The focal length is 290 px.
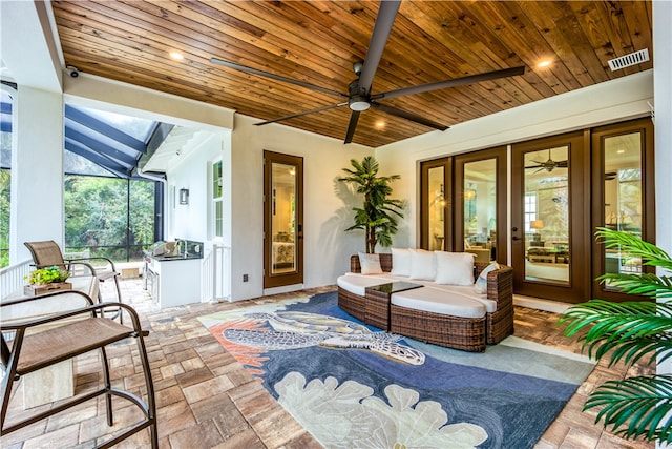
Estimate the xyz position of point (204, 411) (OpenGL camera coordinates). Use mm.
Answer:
(-848, -1202, -1894)

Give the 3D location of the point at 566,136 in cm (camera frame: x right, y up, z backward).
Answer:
(320, 123, -409)

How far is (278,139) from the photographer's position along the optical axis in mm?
5016

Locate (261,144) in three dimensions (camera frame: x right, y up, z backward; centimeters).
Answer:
(-121, 130, -481)

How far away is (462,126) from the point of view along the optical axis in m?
4.95

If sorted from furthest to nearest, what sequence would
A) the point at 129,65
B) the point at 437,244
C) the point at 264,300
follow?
the point at 437,244 > the point at 264,300 > the point at 129,65

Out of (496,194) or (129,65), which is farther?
(496,194)

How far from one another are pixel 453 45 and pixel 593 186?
9.17 feet

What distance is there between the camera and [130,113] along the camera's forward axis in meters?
3.67

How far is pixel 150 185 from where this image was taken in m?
8.61

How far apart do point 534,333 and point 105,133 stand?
24.6ft

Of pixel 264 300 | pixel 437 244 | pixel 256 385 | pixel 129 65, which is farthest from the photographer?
pixel 437 244

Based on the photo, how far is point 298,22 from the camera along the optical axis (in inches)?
96.4

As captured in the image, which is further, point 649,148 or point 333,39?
point 649,148

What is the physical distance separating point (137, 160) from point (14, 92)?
173 inches

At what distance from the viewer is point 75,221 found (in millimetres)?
7516

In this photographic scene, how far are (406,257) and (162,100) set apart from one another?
3951mm

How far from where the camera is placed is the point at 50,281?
222cm

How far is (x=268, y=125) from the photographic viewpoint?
4.88m

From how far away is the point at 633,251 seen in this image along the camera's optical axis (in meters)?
1.03

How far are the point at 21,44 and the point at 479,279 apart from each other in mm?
4604

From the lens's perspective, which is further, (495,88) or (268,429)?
(495,88)

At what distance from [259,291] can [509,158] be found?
4.47m
